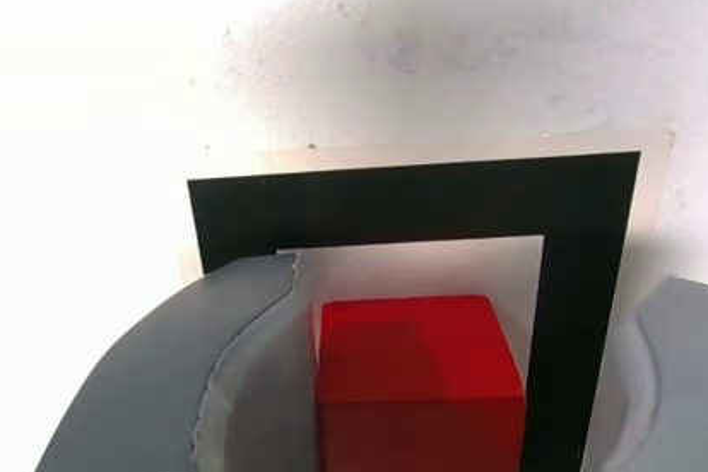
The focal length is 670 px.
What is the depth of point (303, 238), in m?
0.154
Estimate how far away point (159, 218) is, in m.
0.153
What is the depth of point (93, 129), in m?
0.142
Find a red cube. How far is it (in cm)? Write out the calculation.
Location: (421, 411)
Edge pixels: (318, 410), (524, 410)
Apparent size = 524 - 318 = 206 px
True size ≈ 3.9 cm
Distance from the camera = focal length * true size / apparent size = 670 * 3.9 / 206 = 12.7 cm
